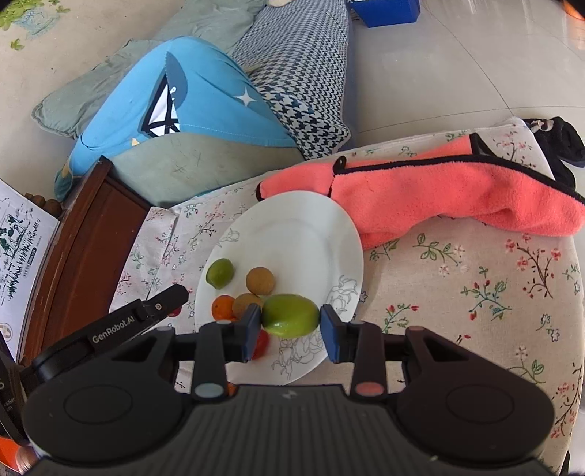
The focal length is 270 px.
Q: Take the pink towel at (457, 194) as the reference point: in the frame, is the small green fruit at (219, 273) up or down from it?
A: down
Q: which direction does the small green fruit at (219, 273) need to be dragged to reach the pink towel at (457, 194), right or left?
A: right
Q: If the robot picked up the larger green fruit at (291, 316) and set it down at the orange at (224, 307), would the object move farther from the camera or closer to the camera?
A: farther
Q: The pink towel at (457, 194) doesn't move. Which way, right or left, does the round brown fruit at (260, 281) need to travel in the image to reach it?
A: right
Q: With the pink towel at (457, 194) as the goal, is the required motion of the larger green fruit at (291, 316) to the left or to the right in the image?
A: right
